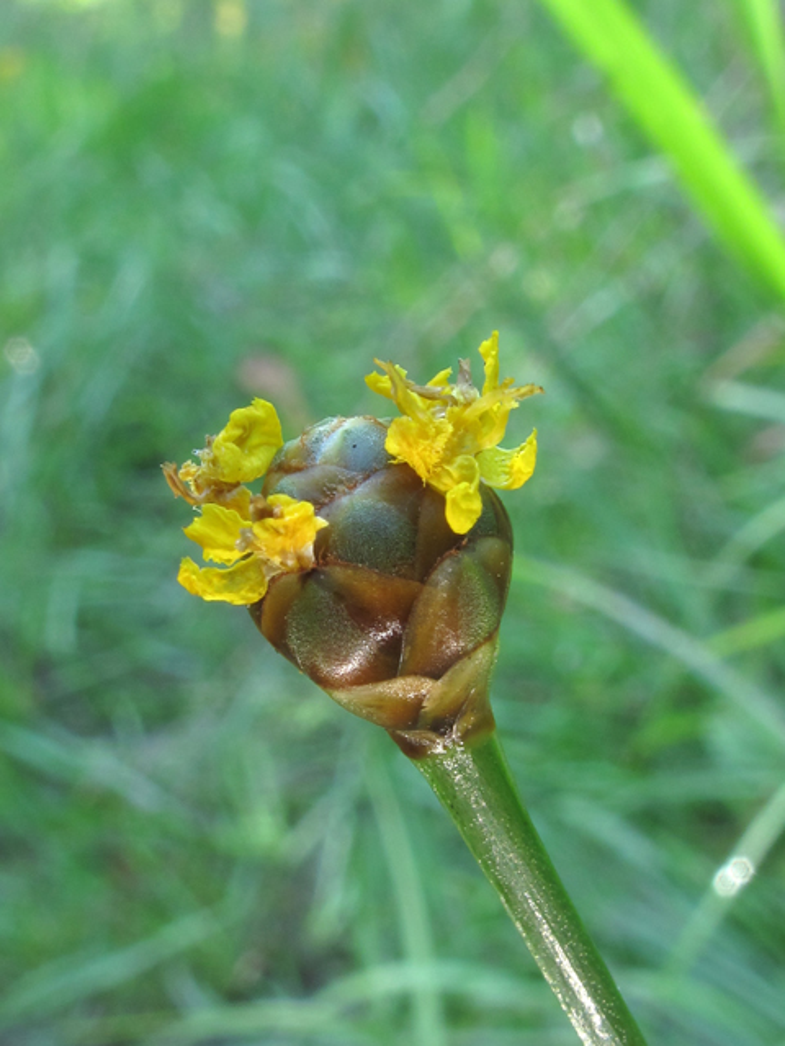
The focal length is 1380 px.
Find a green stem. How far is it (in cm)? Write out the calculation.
Position in the image: (530, 888)
Edges: (452, 747), (619, 1045)
Size in the image = sqrt((619 - 452)**2 + (1045 - 747)**2) = 342 px
Real size ~ 1.5 cm
Distance from the camera = focal length * real size / size in the image = 1380 * 1.5 / 342 = 6.1 cm
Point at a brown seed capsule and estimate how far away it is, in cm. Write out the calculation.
Position in the image: (388, 590)
Edges: (322, 424), (450, 741)
Size in the image = sqrt((450 - 322)**2 + (741 - 424)**2) = 342 px
Real size ~ 1.5 cm
Distance from the camera = focal length * real size / size in the image = 1380 * 1.5 / 342 = 6.1 cm
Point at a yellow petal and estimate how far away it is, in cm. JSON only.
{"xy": [224, 582], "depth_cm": 6.1}
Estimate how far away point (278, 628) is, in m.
0.06
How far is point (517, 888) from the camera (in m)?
0.06
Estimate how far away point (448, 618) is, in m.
0.06
